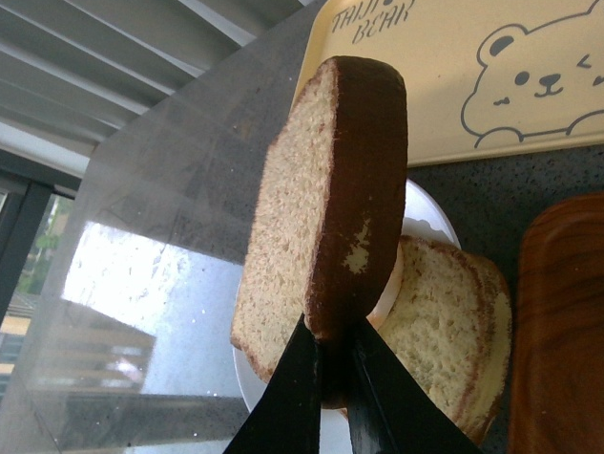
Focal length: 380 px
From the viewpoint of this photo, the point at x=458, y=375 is 5.8 inches away.
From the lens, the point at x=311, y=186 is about 3.8 inches away.
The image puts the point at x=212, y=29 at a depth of 23.2 inches.
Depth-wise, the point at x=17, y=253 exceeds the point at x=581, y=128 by 37.0 inches.
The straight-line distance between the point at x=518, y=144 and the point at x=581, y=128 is 1.2 inches.
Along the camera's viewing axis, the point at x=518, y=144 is 8.7 inches out.
